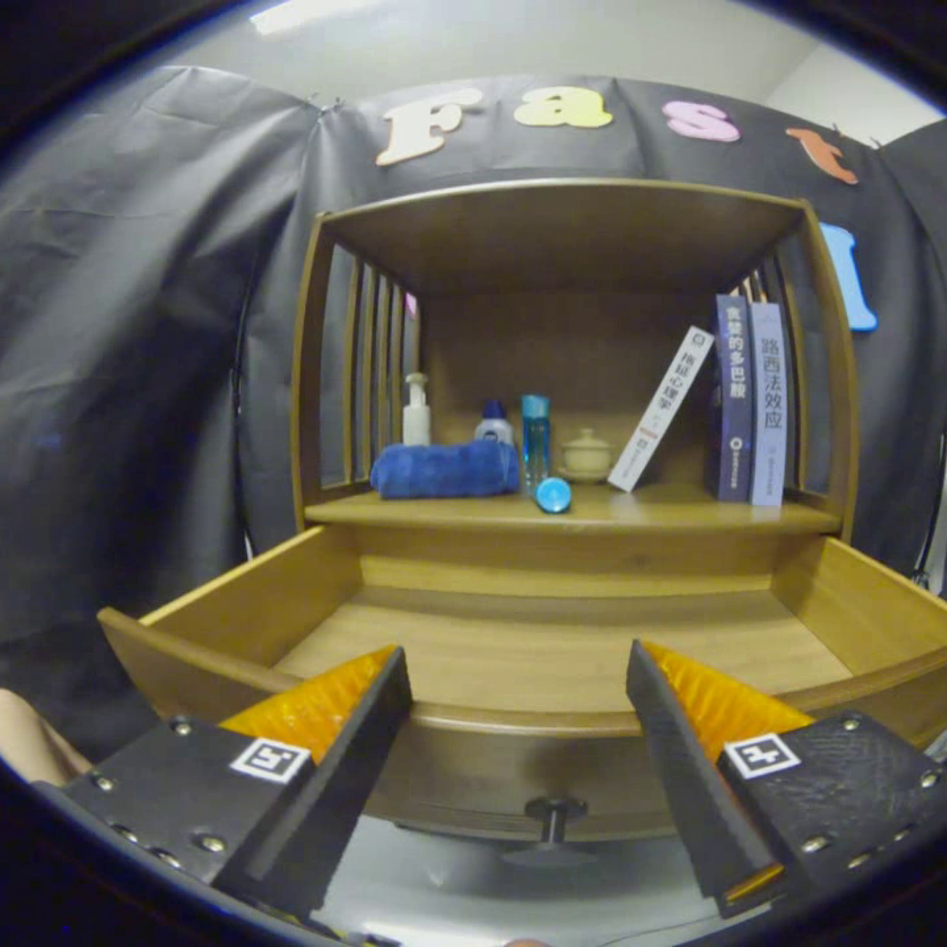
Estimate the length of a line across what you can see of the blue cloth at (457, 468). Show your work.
Real size: about 16.8 cm
Edge pixels: (371, 473), (518, 466)
Apparent size = sqrt((518 - 371)^2 + (473 - 466)^2) = 147 px
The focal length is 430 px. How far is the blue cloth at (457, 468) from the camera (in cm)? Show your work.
Distance = focal length * real size / apparent size = 430 * 16.8 / 147 = 49.1 cm
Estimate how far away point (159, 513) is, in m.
0.53
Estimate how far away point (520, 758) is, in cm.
13.2
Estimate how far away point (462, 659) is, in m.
0.34
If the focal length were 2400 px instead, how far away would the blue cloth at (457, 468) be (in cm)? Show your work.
Distance = focal length * real size / apparent size = 2400 * 16.8 / 147 = 274.3 cm
